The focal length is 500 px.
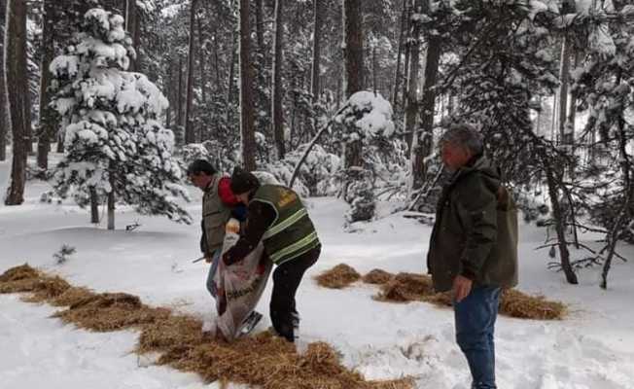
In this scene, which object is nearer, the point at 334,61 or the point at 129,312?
the point at 129,312

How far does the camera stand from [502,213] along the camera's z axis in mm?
3053

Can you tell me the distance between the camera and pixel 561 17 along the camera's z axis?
600 cm

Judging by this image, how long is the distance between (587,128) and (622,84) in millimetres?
670

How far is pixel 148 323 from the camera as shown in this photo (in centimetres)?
496

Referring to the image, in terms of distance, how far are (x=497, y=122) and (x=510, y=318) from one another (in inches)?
104

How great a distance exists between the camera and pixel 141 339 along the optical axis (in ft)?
14.5

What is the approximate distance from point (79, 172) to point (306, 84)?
2592 centimetres

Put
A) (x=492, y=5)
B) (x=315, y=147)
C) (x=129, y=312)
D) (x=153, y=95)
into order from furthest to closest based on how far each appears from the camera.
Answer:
(x=315, y=147) → (x=153, y=95) → (x=492, y=5) → (x=129, y=312)

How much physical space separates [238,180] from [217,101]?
1834 cm

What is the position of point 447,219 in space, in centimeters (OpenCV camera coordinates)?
(82, 16, 313)

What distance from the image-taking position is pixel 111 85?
924cm

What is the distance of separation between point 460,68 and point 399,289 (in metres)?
3.45

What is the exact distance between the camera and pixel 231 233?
14.2 feet

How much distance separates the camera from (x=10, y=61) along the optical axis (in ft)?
43.6

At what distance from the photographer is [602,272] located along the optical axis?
6.04 metres

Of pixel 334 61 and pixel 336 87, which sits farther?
pixel 336 87

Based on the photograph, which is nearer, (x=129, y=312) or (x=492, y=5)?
(x=129, y=312)

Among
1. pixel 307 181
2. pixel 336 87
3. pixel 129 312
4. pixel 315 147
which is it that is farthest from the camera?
pixel 336 87

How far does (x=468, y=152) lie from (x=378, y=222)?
6950mm

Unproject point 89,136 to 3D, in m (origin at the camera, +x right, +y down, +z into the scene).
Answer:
(-4.06, -1.03, 8.88)

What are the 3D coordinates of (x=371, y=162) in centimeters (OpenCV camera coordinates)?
(123, -71, 1109)

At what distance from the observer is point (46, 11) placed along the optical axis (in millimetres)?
17500
